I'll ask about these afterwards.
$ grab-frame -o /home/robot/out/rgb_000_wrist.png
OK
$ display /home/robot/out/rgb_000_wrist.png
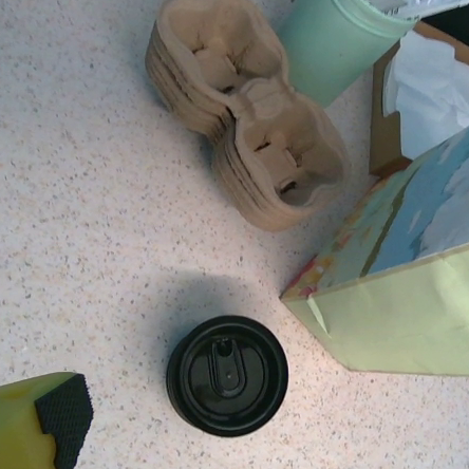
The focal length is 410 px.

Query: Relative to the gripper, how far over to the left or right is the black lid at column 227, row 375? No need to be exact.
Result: 5 cm to the left to line up with the black lid at column 227, row 375.
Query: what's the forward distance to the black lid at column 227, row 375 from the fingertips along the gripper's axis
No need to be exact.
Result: I'd say 18 cm.
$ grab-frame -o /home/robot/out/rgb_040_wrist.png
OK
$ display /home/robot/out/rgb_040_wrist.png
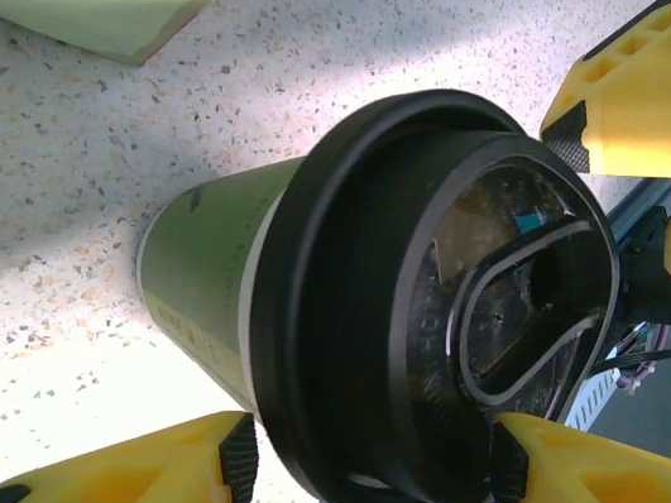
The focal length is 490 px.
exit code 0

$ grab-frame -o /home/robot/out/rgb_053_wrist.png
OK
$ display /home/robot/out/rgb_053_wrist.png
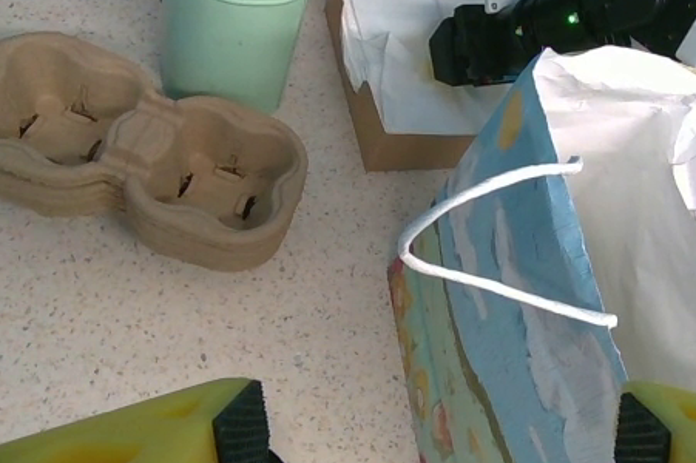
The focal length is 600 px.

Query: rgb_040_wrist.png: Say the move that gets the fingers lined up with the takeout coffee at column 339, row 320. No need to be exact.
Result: About 1 cm to the left and 3 cm up.
